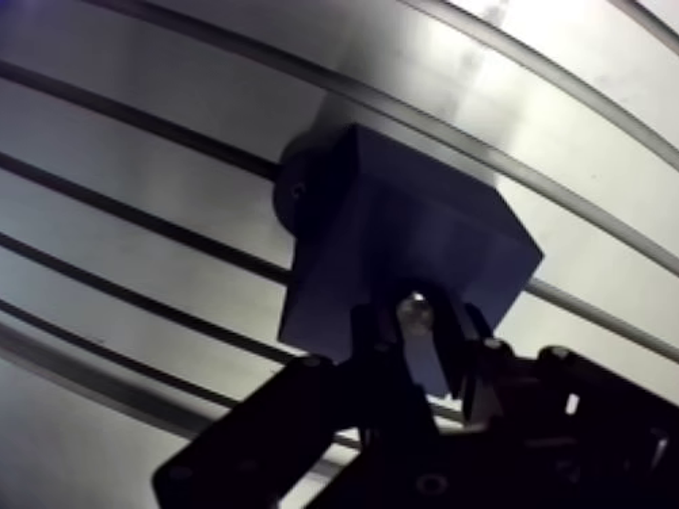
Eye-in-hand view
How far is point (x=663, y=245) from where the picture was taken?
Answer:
25.2 centimetres
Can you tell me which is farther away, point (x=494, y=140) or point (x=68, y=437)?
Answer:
point (x=68, y=437)
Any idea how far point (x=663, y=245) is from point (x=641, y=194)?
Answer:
3.8 centimetres
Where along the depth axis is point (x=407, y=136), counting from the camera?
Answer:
23.0 centimetres
